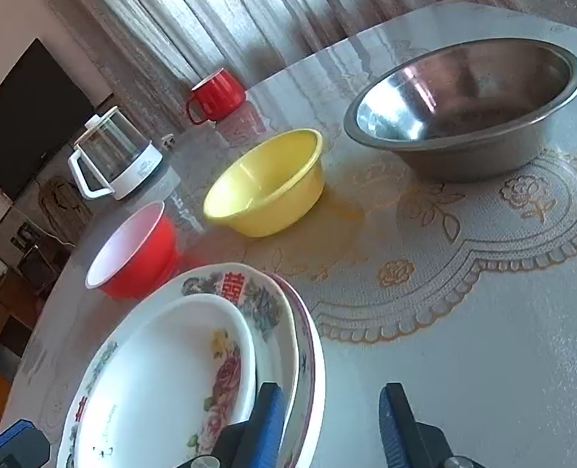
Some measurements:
The extra depth of the spot at pixel [558, 235] over the spot at pixel [555, 320] is 0.028 meters.
From the lens, the spot at pixel [534, 20] is about 0.397 meters away.
The distance between the camera and the spot at pixel [406, 283] comes out to 0.200 meters.
The Euclidean distance from the spot at pixel [406, 283] to the spot at pixel [474, 408] measures 0.083 meters.
distance from the spot at pixel [534, 20] to the spot at pixel [555, 320] is roughly 0.495 meters
Subtracting the depth of the spot at pixel [474, 408] from that of the spot at pixel [63, 98] gives 1.675 meters.
The Euclidean distance from the spot at pixel [72, 309] to the spot at pixel [63, 98] measures 1.865 meters.
Seen from the camera, the spot at pixel [72, 309] lies at a depth of 0.498 meters.
